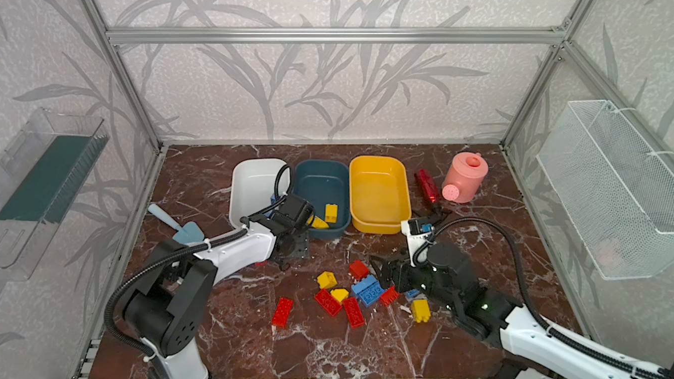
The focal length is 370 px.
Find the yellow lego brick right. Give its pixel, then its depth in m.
(420, 309), 0.845 m
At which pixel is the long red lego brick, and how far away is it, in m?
(284, 311), 0.861 m
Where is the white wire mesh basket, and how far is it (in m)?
(642, 228), 0.622 m
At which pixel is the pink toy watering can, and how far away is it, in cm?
(467, 170), 100.5 cm
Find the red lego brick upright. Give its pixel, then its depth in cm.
(354, 316), 85.2 cm
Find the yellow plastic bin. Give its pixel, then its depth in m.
(379, 193), 1.087 m
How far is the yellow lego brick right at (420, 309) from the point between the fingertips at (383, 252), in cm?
16.6
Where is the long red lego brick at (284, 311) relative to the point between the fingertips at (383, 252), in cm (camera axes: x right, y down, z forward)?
-22.3, 14.6, 4.7
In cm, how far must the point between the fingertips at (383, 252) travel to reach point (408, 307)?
17.5
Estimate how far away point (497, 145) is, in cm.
124.0
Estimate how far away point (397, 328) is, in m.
0.852
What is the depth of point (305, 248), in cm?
85.2
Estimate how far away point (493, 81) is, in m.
1.107
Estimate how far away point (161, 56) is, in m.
1.027
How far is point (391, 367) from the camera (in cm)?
79.9
